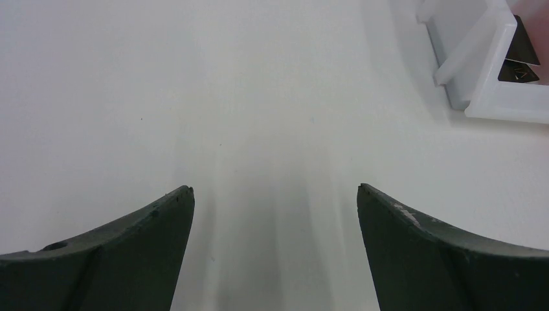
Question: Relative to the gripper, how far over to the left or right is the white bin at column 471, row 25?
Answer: 160mm to the right.

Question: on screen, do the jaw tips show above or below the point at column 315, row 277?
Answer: Above.

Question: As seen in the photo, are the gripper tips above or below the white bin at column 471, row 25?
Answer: Below.

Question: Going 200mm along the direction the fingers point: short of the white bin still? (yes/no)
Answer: No.

